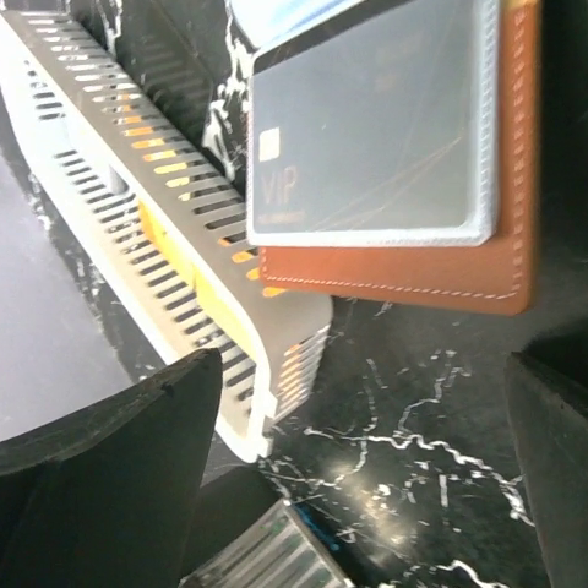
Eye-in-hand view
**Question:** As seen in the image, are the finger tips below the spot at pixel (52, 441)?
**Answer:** Nope.

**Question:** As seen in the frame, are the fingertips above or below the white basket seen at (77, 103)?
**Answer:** In the frame, the fingertips are below the white basket seen at (77, 103).

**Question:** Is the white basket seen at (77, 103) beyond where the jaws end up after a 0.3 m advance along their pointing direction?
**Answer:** Nope.

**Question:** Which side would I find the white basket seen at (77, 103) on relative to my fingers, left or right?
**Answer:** Left, as far as I can tell.

